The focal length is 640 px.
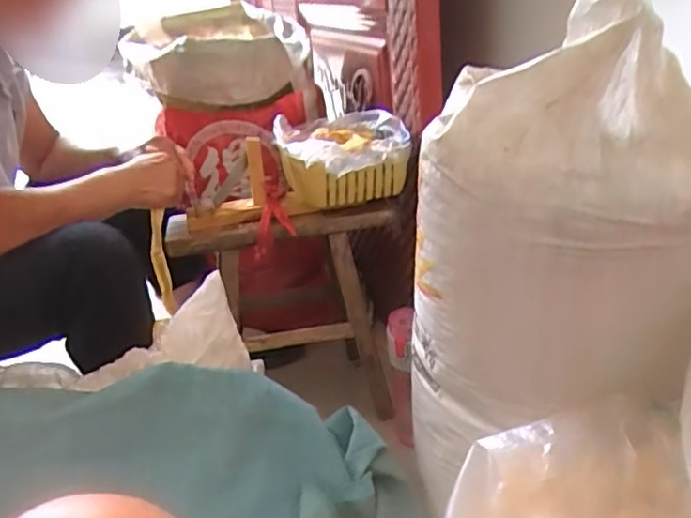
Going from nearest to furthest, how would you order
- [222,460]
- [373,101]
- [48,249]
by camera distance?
[222,460] → [48,249] → [373,101]

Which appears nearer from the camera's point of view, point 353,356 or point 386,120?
point 386,120

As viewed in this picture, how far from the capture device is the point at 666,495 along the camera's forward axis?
0.521 m

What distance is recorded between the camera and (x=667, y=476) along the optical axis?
52.8 centimetres

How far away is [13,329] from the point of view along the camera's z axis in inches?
30.54

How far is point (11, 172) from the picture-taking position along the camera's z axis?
0.984 metres

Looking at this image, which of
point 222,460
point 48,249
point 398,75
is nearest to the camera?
point 222,460

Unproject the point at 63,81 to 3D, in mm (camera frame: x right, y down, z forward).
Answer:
(-536, -338, 1225)

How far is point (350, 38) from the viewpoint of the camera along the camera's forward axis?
1.114 m

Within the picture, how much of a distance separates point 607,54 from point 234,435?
0.491m

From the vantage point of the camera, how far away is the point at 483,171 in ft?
1.808

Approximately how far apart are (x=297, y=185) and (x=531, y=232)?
0.545 m

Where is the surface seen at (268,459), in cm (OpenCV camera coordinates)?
(-8.0, 20.8, 67.0)

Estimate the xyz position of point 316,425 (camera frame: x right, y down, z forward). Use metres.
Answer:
(-0.034, 0.201, 0.776)

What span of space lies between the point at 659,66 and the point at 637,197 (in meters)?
0.107

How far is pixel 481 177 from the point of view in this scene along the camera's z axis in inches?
21.90

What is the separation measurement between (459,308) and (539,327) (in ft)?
0.261

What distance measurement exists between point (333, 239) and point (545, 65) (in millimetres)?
525

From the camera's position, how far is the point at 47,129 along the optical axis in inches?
37.95

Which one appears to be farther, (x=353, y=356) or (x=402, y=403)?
(x=353, y=356)

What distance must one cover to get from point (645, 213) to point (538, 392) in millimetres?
198

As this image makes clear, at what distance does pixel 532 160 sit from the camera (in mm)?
540

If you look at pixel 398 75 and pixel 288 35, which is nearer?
pixel 398 75
